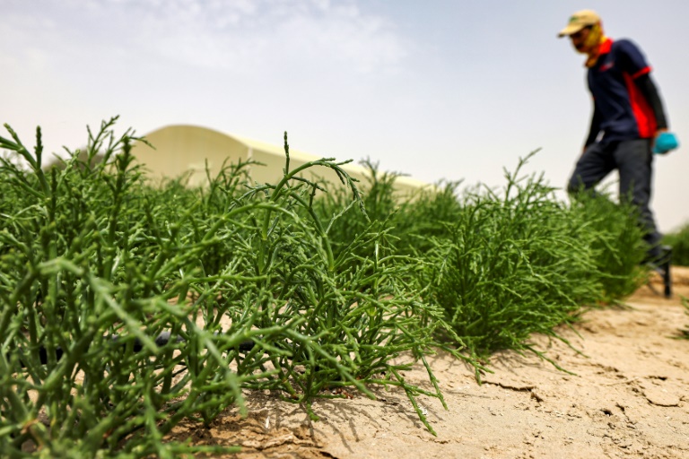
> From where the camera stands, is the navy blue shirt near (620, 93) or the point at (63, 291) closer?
the point at (63, 291)
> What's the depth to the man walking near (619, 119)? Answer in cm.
around 454.2 centimetres
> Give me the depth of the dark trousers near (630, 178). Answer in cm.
around 440.6 centimetres
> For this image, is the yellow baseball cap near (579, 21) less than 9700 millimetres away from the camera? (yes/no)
yes
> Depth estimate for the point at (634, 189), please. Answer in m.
around 4.359 metres
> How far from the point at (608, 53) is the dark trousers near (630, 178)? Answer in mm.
around 850 millimetres
